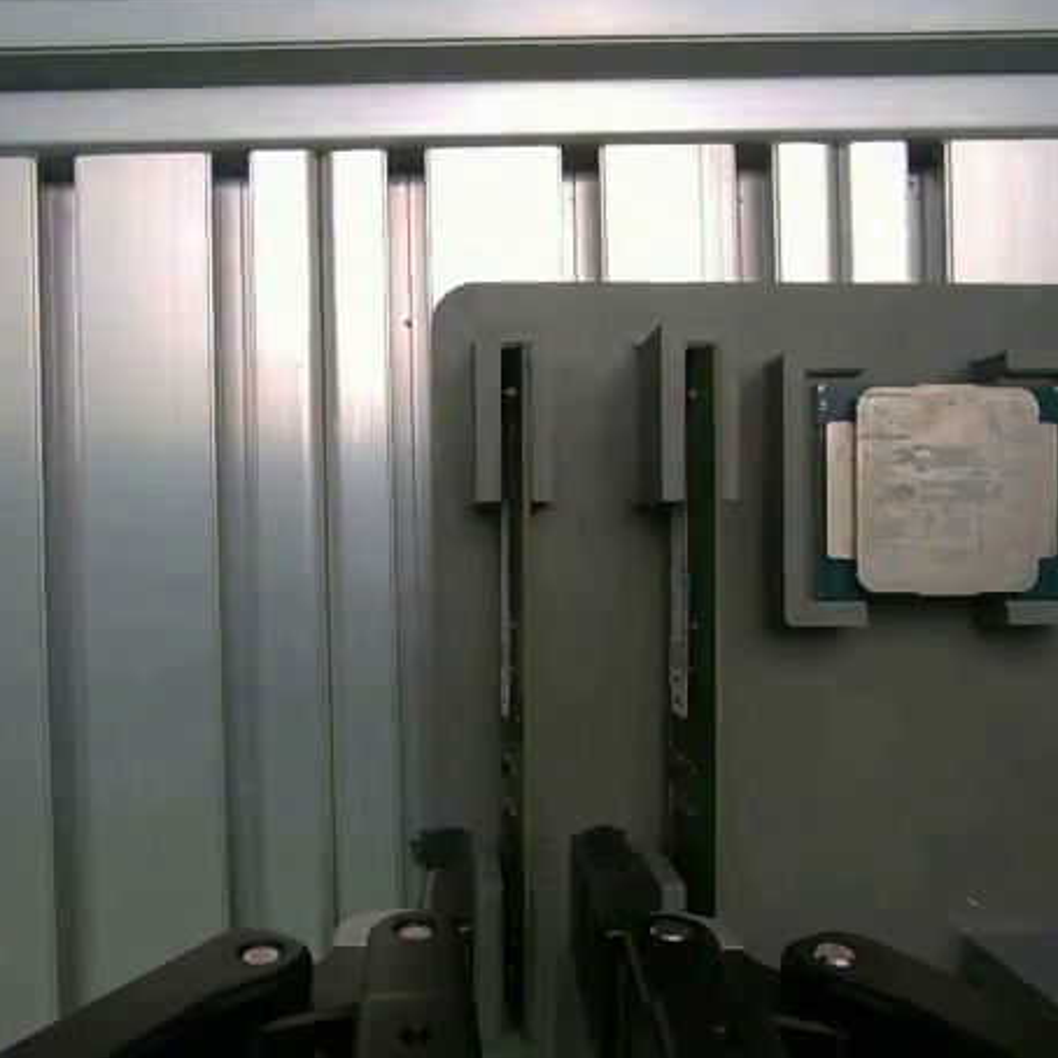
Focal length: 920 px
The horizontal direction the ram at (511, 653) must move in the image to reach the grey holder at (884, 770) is right.
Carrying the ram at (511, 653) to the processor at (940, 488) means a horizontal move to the right in the frame.
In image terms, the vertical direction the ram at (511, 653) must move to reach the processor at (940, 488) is up.
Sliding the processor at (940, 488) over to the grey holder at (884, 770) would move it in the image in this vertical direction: down.
